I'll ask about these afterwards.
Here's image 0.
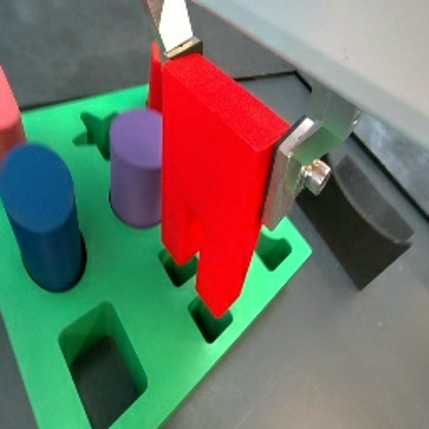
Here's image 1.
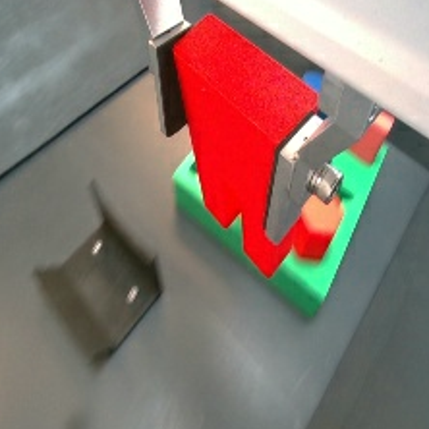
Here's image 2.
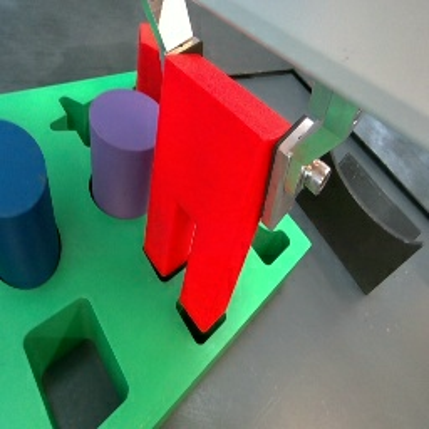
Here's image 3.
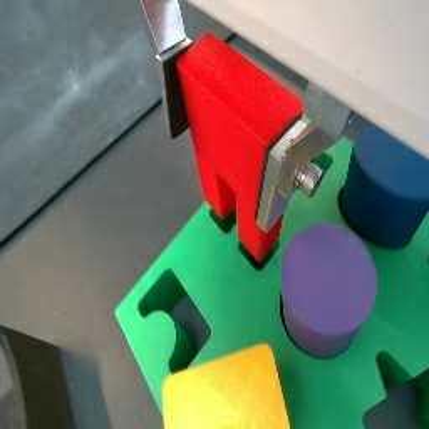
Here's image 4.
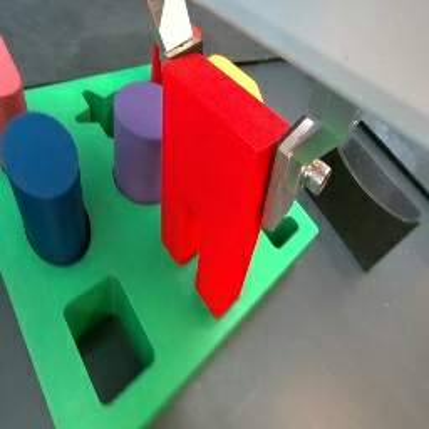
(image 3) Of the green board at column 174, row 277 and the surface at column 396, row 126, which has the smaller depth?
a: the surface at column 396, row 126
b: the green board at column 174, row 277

a

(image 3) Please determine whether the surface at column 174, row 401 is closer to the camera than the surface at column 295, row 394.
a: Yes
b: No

a

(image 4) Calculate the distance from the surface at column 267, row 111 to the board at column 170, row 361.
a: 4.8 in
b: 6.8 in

a

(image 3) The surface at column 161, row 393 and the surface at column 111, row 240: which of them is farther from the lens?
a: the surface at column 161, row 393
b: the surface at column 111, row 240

b

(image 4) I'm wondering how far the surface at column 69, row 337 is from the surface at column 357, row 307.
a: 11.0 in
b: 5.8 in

a

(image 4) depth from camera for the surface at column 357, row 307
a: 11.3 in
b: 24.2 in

a

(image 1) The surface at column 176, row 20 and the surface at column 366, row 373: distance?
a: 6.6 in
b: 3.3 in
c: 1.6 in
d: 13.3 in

d

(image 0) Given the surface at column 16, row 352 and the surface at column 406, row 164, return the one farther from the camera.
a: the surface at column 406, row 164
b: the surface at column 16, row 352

a

